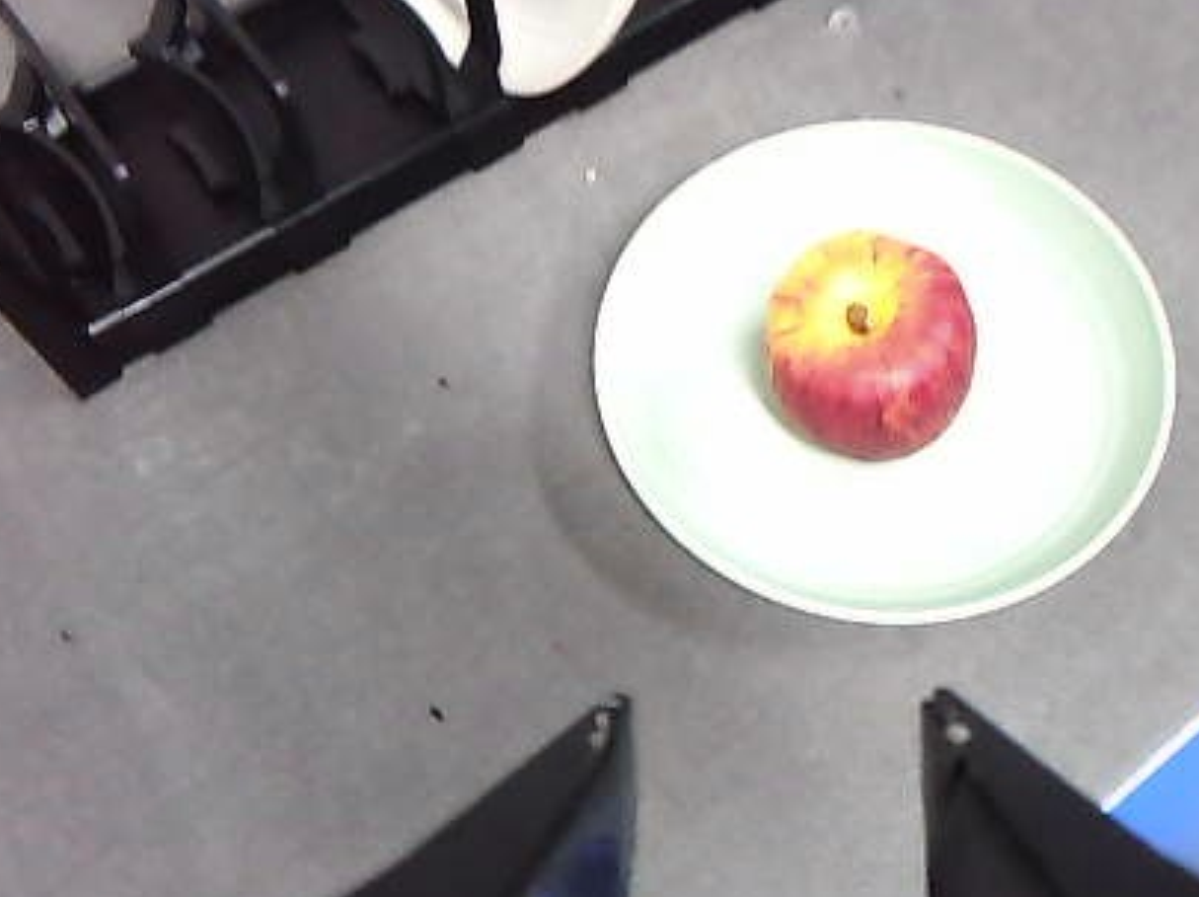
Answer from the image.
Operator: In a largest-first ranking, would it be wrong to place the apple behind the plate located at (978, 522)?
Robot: no
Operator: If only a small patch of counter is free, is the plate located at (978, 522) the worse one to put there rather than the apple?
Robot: yes
